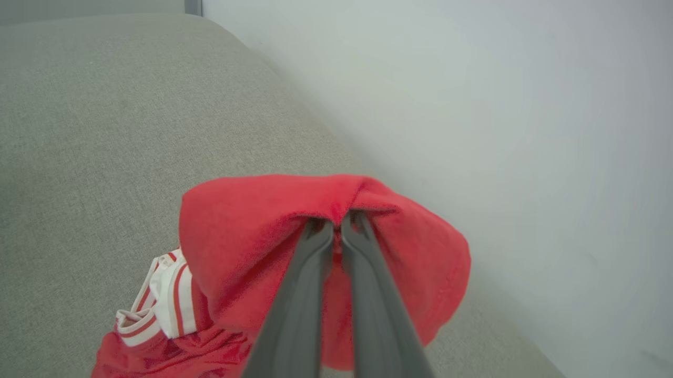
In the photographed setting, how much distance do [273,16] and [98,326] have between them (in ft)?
2.472

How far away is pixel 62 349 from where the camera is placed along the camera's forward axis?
0.650ft

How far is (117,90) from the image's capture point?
1.180ft

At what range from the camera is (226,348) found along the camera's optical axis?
0.648 feet

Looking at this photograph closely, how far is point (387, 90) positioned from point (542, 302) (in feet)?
1.745

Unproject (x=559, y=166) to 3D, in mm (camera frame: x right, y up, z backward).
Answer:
(351, 31, -388)

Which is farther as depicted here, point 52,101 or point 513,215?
point 513,215

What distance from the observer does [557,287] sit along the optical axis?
0.459 meters

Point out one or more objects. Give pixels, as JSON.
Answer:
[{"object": "garment", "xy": [252, 237]}]

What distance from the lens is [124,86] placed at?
368 millimetres

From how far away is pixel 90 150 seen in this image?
0.295 metres

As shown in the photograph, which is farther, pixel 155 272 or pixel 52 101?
pixel 52 101

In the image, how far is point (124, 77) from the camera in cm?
37.9

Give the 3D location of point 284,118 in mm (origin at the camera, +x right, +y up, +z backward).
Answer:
(-86, 117, -445)

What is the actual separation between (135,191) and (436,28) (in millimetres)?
506

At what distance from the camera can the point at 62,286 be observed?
8.67 inches

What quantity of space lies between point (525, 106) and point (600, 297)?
13.97 inches

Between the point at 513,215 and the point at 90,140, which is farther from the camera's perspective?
the point at 513,215
